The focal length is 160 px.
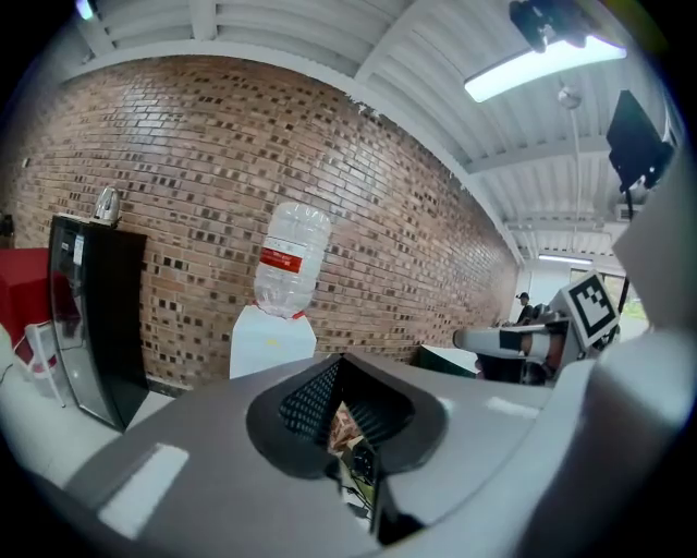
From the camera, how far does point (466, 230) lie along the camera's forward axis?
5.327 feet

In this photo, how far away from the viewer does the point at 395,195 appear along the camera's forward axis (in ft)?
3.759

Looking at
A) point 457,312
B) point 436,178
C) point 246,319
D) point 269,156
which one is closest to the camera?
point 246,319

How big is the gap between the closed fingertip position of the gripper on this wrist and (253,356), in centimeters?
55.1

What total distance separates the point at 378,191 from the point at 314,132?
1.918 ft

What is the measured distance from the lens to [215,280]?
73.6 cm

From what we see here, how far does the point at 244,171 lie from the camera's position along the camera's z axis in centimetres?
71.7

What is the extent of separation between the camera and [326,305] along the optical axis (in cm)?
103.4

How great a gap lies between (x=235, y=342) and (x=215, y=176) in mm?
858

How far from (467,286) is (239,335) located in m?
2.255

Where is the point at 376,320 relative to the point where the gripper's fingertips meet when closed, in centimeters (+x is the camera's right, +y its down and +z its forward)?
(20.7, 27.2, 111.7)

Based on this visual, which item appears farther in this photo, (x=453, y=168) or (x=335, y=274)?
(x=453, y=168)

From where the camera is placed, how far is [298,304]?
0.616 meters

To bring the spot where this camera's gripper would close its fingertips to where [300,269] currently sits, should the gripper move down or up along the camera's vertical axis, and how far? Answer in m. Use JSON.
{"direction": "up", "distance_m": 0.084}

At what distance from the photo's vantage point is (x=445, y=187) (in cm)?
139.3

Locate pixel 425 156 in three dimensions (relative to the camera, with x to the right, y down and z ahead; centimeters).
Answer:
(71.4, -113.5, 123.7)

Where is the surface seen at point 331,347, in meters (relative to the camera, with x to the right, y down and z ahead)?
(-0.116, 0.479, 1.096)

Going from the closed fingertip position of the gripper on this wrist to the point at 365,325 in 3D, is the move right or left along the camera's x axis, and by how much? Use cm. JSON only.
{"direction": "right", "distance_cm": 11.9}

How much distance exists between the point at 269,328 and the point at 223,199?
0.724m

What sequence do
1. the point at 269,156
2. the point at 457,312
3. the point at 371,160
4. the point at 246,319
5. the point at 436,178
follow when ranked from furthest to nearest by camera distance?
1. the point at 457,312
2. the point at 436,178
3. the point at 371,160
4. the point at 269,156
5. the point at 246,319

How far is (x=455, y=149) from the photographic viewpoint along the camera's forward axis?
58.35 inches

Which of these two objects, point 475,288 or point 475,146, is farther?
point 475,288

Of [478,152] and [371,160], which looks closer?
[371,160]

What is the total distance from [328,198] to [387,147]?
2.260ft

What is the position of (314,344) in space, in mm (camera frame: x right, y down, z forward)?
(-126, 247, 581)

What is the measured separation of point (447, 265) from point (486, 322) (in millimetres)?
1792

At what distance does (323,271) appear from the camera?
996 mm
